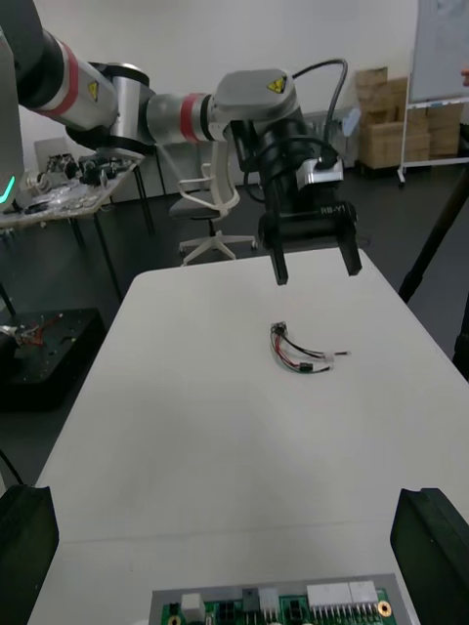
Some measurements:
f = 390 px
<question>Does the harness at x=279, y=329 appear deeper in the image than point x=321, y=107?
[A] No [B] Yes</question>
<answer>[A]</answer>
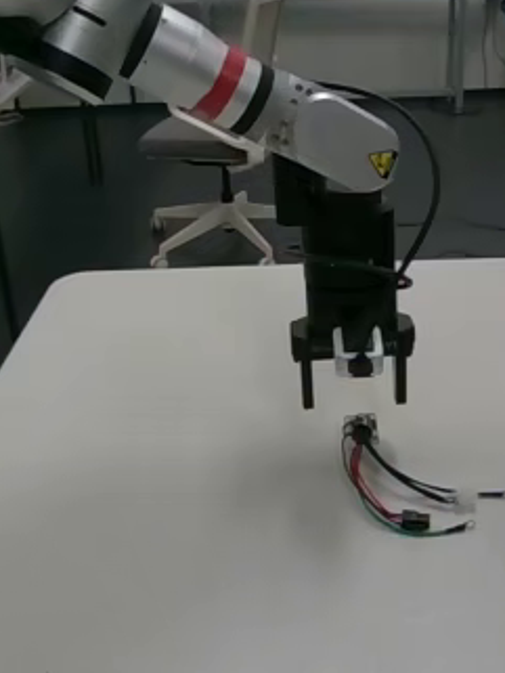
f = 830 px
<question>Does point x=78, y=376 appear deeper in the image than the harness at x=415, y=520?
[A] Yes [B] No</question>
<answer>[A]</answer>
